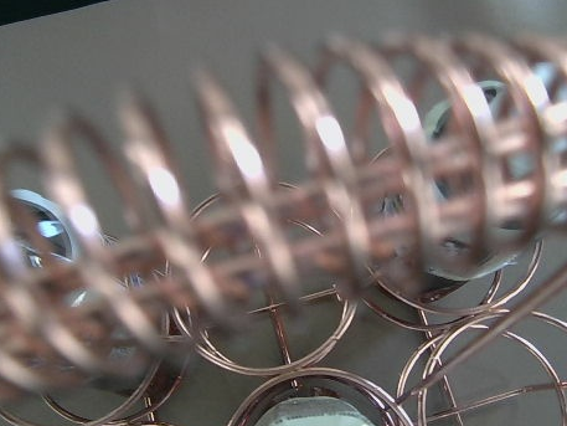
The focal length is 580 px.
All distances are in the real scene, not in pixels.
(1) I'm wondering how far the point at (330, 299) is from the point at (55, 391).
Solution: 17.8 cm
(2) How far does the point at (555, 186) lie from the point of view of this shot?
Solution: 20.7 cm
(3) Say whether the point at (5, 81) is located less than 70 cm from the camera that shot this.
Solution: Yes
